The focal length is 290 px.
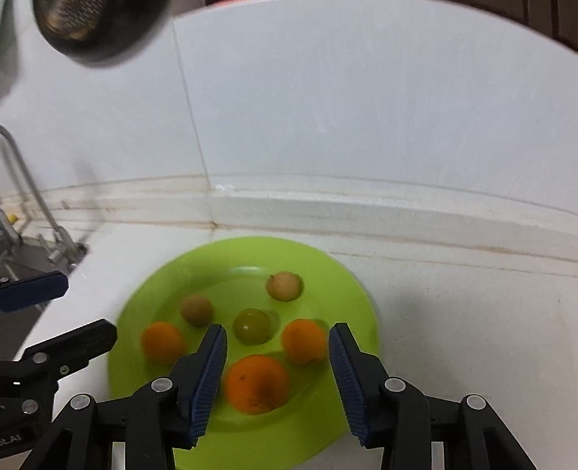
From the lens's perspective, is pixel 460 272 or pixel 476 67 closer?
pixel 476 67

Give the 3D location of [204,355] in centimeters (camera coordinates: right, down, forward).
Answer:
(-2.9, 4.2, 9.0)

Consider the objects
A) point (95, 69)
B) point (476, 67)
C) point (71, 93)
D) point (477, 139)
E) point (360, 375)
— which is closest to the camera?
point (360, 375)

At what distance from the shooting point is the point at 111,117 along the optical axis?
282mm

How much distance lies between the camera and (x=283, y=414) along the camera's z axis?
16.1cm

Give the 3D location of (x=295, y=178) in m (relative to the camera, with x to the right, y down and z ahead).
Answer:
(0.007, -0.059, 0.295)

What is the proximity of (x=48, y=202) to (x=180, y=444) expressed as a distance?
1.843ft

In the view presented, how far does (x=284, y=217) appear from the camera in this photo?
1.021 feet

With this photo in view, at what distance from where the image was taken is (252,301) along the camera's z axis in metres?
0.24

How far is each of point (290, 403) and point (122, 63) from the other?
36.0 centimetres

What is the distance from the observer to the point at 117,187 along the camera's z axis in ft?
1.16

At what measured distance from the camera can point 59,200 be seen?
39.1 centimetres

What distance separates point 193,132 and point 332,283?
0.21 m

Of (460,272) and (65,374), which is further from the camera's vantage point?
(460,272)

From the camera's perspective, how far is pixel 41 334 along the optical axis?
222 millimetres

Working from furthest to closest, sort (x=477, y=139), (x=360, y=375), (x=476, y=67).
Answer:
(x=477, y=139) → (x=476, y=67) → (x=360, y=375)

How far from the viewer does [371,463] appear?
135 mm

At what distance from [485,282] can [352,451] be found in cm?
20.7

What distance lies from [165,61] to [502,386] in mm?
421

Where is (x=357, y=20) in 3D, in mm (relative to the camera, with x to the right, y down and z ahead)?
(57, -176, 181)

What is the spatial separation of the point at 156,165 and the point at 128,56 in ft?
0.47

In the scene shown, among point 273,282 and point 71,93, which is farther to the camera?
point 71,93

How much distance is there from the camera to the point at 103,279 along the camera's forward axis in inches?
11.23
